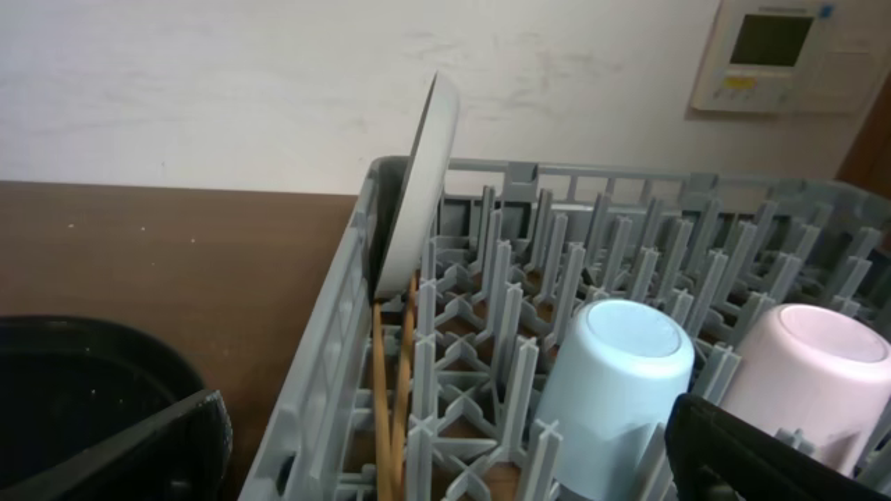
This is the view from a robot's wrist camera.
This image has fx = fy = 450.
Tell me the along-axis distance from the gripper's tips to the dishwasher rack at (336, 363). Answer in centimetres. about 13.0 centimetres
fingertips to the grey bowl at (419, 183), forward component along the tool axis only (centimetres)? about 20.4 centimetres
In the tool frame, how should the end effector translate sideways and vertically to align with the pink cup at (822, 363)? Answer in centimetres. 18.1 centimetres to the right, 6.7 centimetres down
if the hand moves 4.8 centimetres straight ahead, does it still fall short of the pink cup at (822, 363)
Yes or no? yes
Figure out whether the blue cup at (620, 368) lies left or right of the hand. right
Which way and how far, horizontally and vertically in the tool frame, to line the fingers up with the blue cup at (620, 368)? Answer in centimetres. 8.0 centimetres to the right, 6.2 centimetres down
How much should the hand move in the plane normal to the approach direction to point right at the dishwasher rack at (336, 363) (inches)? 2.3 inches to the left, 3.6 inches down
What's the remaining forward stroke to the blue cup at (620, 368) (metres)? about 0.091 metres
